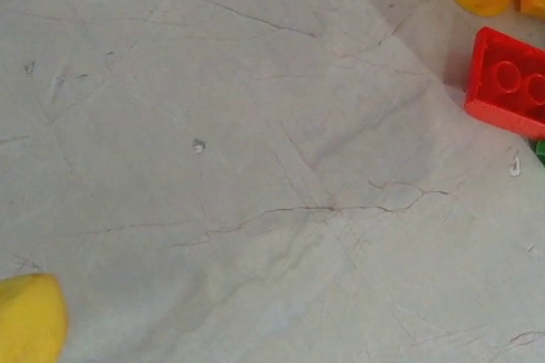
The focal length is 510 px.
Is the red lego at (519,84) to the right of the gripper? Yes.
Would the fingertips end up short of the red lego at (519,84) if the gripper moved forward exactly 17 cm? No.
